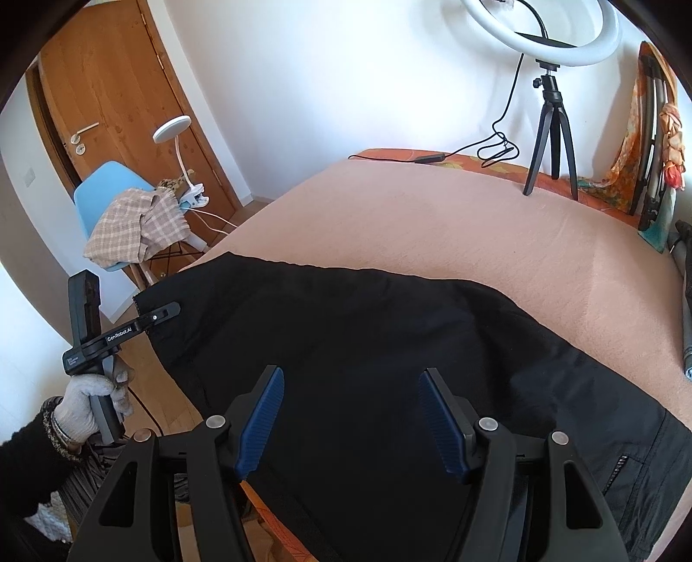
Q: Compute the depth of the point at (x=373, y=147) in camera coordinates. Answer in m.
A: Maybe 0.672 m.
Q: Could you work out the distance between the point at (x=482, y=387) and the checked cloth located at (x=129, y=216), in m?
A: Around 0.908 m.
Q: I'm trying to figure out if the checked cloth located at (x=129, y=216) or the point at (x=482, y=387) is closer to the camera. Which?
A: The point at (x=482, y=387), by the look of it.
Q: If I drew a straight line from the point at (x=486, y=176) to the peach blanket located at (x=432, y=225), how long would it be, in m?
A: Somewhere around 0.185 m.
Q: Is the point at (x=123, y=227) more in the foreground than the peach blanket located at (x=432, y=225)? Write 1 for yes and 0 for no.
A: 0
